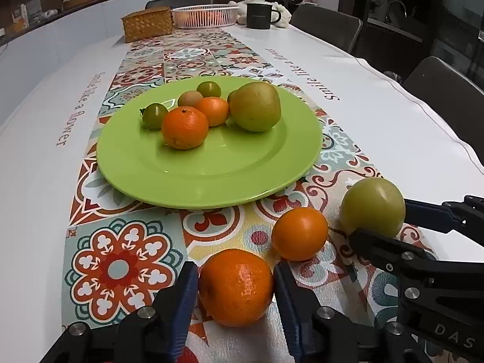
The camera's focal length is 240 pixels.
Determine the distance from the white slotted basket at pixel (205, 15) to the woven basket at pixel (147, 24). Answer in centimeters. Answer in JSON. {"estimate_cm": 19.1}
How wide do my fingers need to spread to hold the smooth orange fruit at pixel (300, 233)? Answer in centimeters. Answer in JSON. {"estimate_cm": 3.7}
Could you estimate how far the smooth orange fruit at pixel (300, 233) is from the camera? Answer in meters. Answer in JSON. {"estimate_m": 0.132}
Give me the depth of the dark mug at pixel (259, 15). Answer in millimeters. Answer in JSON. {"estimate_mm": 591}
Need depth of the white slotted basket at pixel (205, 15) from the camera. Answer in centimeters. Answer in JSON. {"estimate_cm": 59.4}
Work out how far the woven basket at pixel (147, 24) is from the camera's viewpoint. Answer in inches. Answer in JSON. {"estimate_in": 21.5}
